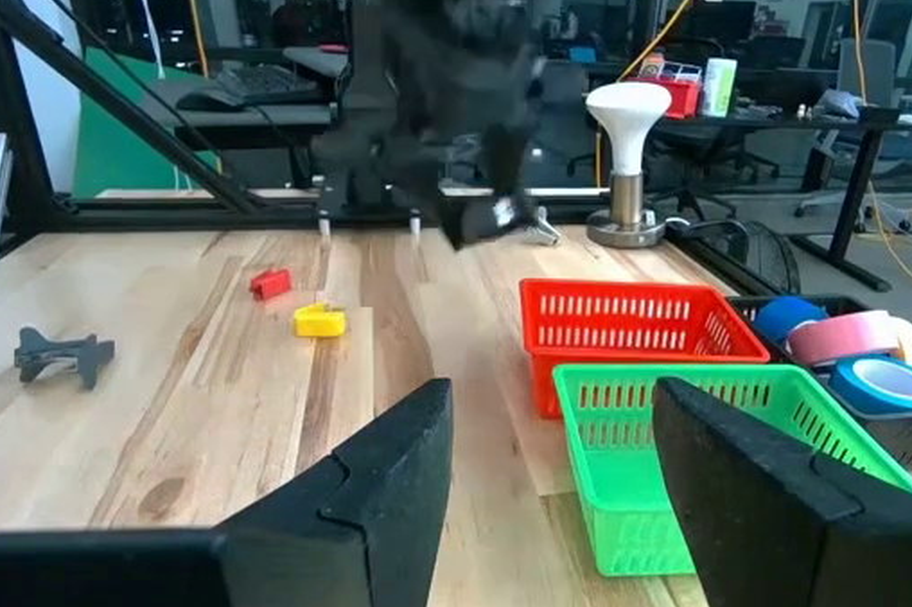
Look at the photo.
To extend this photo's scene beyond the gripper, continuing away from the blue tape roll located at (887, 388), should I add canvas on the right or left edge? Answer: Left
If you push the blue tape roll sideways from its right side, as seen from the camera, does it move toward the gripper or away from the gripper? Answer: Toward the gripper
